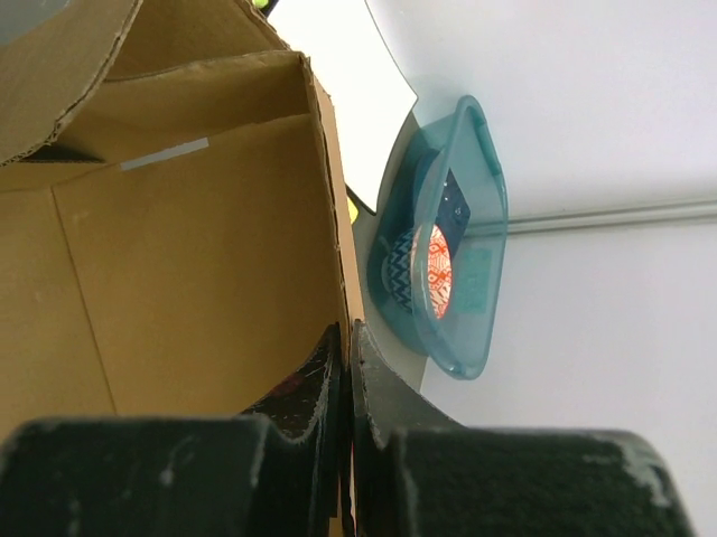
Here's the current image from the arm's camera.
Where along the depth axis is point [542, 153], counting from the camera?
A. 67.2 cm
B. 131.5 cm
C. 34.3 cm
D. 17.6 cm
A.
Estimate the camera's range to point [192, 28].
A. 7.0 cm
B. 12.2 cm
B.
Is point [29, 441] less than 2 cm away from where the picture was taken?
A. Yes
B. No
B.
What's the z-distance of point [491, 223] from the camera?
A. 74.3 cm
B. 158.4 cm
A.
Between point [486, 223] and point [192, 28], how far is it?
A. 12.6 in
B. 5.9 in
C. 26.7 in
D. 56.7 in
C.
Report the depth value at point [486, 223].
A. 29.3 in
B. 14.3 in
A.
